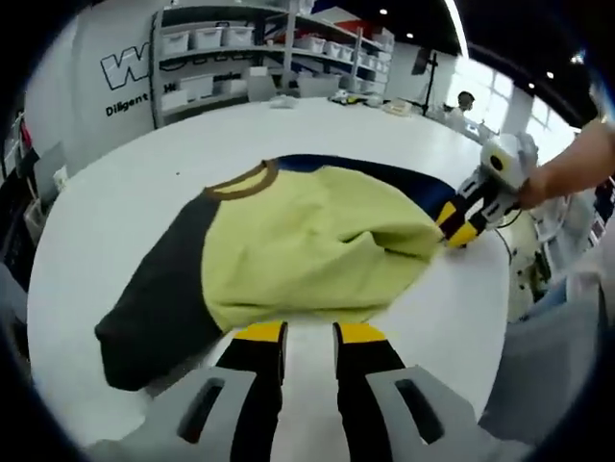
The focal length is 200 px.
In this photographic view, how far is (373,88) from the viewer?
3.59 meters

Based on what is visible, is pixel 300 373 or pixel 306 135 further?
pixel 306 135

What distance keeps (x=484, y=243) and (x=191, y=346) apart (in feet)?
1.43

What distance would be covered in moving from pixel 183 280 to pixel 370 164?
316 millimetres

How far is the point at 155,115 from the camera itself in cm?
150.7

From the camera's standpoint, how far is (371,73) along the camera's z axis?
3.40 meters

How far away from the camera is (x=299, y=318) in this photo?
169 millimetres

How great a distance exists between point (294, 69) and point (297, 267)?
3.52 meters

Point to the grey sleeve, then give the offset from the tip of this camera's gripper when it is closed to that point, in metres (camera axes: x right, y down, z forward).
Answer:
[154,309], offset (-0.153, 0.027, 0.022)

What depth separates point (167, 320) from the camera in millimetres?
143

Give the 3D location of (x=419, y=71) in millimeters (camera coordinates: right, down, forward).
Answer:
(1066, -1567, 1341)

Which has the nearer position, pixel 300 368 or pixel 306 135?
pixel 300 368

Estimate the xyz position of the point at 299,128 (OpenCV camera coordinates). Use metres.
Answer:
(-0.037, -0.308, 0.562)

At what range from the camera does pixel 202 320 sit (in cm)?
14.9

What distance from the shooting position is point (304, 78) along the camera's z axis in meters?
1.16

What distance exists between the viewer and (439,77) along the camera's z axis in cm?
328.5

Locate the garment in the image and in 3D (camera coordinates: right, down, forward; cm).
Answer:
(288, 241), at (-2.6, 1.2, 23.1)

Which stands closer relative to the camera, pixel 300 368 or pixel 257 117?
pixel 300 368

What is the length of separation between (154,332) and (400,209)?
29.9 cm
